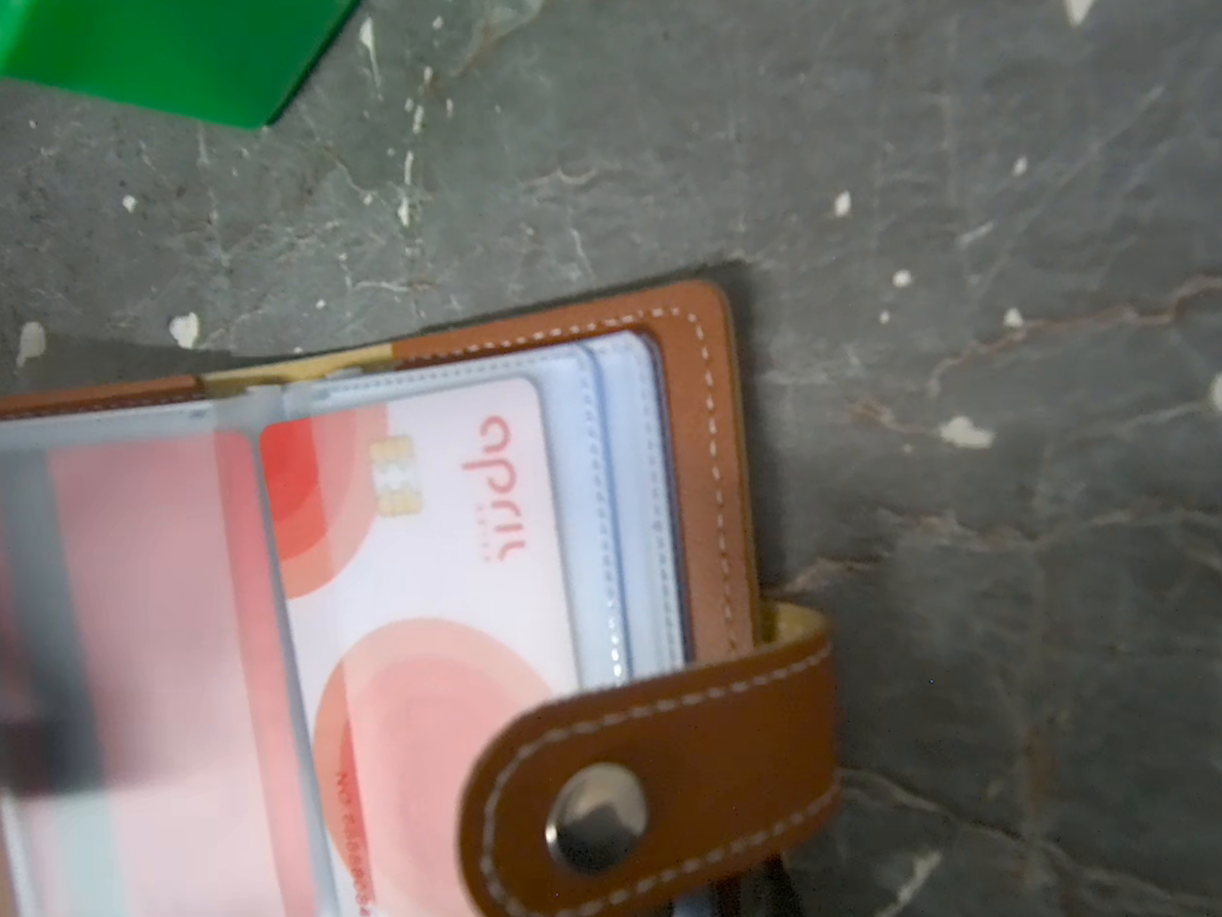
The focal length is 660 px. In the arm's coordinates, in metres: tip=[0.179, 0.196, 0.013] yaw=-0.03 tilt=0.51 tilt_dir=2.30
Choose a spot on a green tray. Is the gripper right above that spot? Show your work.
Green tray: at (115, 34)
Going straight down, the gripper lands at: (700, 873)
Offset right in the image ~ -0.073 m
Offset up in the image ~ 0.108 m
Image right, in the arm's axes = (cos(yaw), sin(yaw)) = (cos(-0.03), sin(-0.03)) = (1.000, -0.030)
Image up, in the arm's axes = (-sin(yaw), cos(yaw)) = (0.030, 1.000)
Move = offset right * image right + offset up * image up = -0.073 * (1.000, -0.030) + 0.108 * (0.030, 1.000) = (-0.070, 0.110) m
New position = tip + move = (0.179, 0.196) + (-0.070, 0.110) = (0.109, 0.306) m
Length of the move = sqrt((-0.070)**2 + 0.110**2) = 0.130 m
Lined up (within 0.02 m)? 0.130 >= 0.02, so no
